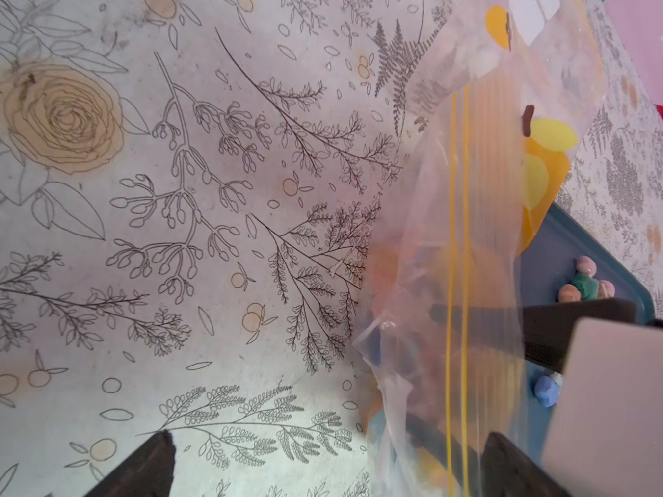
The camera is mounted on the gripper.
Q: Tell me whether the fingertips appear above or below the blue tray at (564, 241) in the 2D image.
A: below
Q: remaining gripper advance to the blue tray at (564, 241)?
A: approx. 25.2 centimetres
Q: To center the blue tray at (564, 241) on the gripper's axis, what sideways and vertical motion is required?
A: right 24.3 centimetres; down 5.4 centimetres
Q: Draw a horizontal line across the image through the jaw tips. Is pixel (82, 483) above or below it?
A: below
